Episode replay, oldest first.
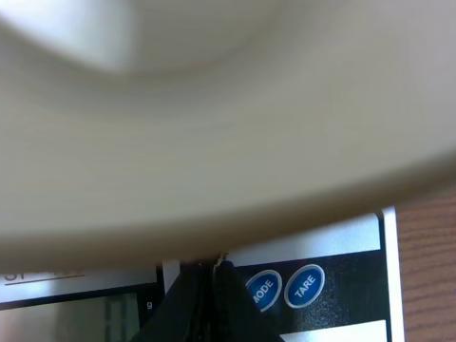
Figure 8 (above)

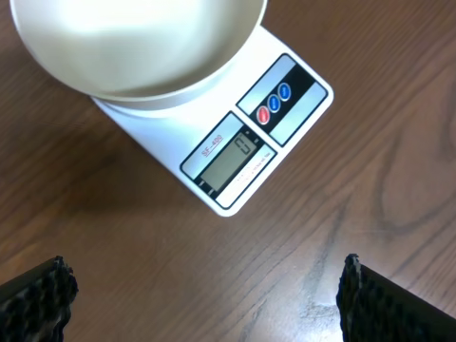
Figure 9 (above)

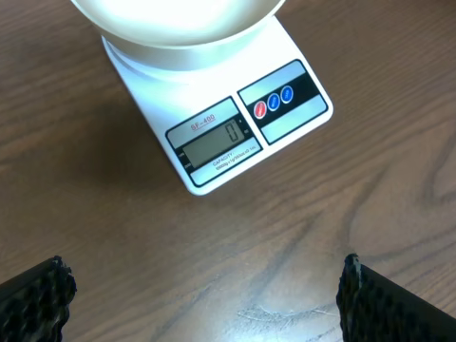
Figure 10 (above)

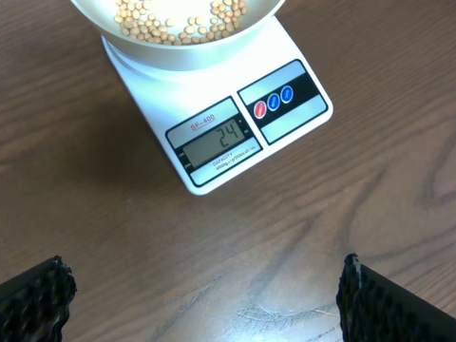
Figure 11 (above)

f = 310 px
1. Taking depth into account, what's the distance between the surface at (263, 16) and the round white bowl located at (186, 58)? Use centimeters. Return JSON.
{"result_cm": 5.8}
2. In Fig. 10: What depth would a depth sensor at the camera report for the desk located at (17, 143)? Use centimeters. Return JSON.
{"result_cm": 26.2}
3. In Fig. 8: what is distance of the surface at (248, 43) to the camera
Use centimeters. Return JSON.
{"result_cm": 11.1}
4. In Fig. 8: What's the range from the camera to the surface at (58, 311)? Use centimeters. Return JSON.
{"result_cm": 8.6}
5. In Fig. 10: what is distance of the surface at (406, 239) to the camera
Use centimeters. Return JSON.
{"result_cm": 28.1}
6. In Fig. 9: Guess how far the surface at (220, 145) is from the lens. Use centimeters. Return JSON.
{"result_cm": 26.2}
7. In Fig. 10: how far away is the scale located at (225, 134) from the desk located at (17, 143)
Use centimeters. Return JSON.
{"result_cm": 18.5}
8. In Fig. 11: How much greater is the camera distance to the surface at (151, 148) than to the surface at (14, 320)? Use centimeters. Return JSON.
{"result_cm": 20.1}
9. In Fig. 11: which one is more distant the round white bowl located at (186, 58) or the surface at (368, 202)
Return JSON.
{"result": "surface at (368, 202)"}
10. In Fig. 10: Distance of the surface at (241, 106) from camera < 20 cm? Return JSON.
{"result": false}
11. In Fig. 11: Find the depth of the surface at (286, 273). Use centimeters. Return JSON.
{"result_cm": 26.4}
